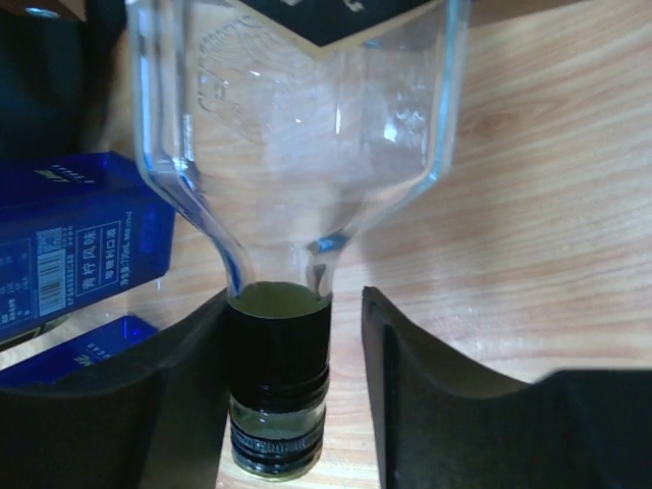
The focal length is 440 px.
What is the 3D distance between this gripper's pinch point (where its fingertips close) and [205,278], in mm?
109

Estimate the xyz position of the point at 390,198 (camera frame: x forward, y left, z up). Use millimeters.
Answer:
(104, -15, 11)

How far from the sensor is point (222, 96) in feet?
0.305

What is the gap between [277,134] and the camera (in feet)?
0.314

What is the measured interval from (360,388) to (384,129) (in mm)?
145

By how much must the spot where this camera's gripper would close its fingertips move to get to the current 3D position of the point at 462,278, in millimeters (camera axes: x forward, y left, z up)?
(24, -62, 5)

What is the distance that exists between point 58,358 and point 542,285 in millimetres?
240

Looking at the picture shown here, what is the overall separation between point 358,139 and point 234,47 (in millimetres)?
32

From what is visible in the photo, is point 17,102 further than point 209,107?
Yes

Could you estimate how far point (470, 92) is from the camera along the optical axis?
0.155 m

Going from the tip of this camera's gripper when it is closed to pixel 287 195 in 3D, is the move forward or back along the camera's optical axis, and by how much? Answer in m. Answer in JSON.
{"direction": "back", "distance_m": 0.048}

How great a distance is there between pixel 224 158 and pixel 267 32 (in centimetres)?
2.8

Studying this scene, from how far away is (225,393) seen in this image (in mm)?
123

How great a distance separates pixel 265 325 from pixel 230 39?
0.222 ft

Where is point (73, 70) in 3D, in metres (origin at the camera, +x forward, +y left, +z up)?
(0.197, 0.116, 0.080)

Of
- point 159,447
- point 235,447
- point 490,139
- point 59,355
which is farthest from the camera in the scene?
point 59,355

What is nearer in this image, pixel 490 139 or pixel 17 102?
pixel 490 139

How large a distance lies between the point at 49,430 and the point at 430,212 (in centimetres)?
14.8

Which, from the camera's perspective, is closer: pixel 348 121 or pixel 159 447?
pixel 159 447

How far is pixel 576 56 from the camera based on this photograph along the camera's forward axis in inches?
5.42

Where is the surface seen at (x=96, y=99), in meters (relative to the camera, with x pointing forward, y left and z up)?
(0.247, 0.132, 0.084)

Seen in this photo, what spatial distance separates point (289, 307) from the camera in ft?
0.372

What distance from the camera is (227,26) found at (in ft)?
0.292

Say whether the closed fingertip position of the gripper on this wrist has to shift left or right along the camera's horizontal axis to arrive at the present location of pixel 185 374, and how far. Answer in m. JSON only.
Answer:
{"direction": "left", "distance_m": 0.020}

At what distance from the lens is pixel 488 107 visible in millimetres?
153

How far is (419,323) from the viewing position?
18.6cm

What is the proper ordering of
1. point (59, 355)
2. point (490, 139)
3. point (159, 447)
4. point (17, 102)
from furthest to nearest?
point (59, 355) → point (17, 102) → point (490, 139) → point (159, 447)
